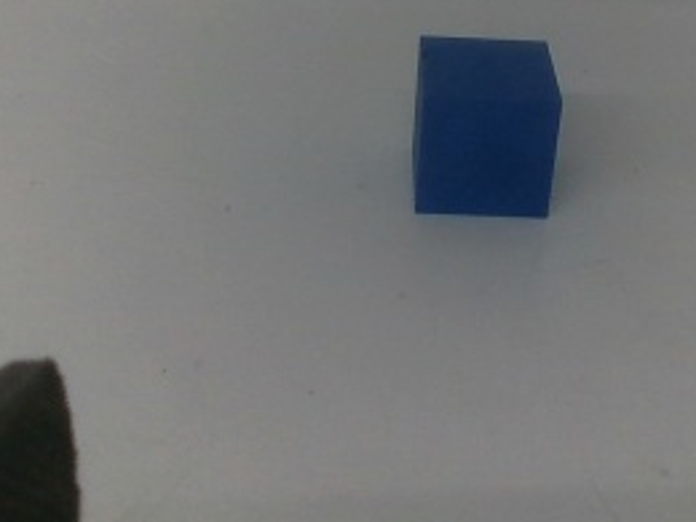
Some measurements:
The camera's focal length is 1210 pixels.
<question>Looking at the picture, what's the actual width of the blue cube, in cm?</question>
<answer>Somewhere near 5.2 cm.</answer>
